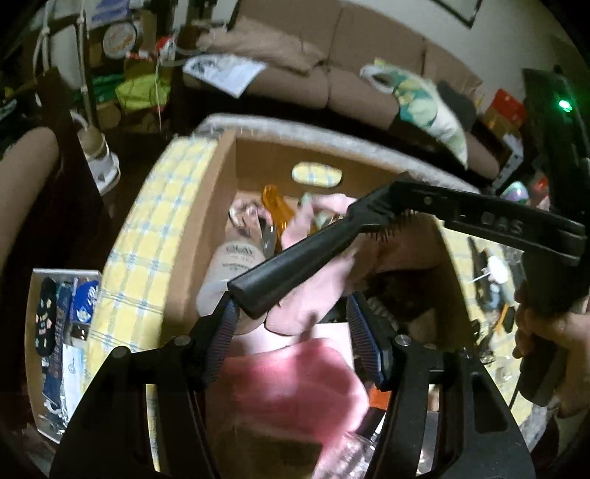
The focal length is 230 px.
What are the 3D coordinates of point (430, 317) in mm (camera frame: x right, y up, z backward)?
(112, -65, -153)

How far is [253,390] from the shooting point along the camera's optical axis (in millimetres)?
117

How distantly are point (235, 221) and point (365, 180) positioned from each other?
16.6cm

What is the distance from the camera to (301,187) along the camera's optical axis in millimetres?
285

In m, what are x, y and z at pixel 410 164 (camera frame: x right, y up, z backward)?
(0.281, 0.175, -0.476)

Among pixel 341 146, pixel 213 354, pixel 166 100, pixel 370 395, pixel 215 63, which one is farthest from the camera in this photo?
pixel 166 100

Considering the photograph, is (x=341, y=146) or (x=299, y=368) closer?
(x=299, y=368)

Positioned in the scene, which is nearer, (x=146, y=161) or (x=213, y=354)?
(x=213, y=354)

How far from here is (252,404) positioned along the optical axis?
4.31 inches

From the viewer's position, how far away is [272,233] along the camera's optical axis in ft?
0.828

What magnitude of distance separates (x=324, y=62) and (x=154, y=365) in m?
1.441

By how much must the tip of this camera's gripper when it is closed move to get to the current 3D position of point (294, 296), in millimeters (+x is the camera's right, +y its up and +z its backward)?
(1, -9, -35)

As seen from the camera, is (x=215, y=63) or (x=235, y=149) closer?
(x=235, y=149)

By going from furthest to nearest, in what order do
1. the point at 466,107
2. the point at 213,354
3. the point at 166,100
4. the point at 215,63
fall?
the point at 466,107, the point at 166,100, the point at 215,63, the point at 213,354

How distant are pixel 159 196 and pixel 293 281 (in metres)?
0.238

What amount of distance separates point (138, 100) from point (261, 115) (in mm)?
607

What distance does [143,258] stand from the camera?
20.3 centimetres

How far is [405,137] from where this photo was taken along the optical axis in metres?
0.861

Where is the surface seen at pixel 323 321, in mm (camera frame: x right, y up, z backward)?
(24, -68, -176)

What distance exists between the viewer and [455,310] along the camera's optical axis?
15.9cm

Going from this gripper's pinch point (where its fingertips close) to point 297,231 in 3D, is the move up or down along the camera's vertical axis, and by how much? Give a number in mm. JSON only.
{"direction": "up", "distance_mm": 40}

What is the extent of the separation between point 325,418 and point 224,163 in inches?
8.38

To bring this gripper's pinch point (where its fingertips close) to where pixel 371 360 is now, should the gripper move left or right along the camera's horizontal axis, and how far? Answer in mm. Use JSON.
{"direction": "right", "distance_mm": 29}

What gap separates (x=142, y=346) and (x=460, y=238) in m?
0.521

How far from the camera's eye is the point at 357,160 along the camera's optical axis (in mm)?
244

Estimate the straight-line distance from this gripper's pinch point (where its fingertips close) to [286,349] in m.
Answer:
0.047

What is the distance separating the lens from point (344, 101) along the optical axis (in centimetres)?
78.5
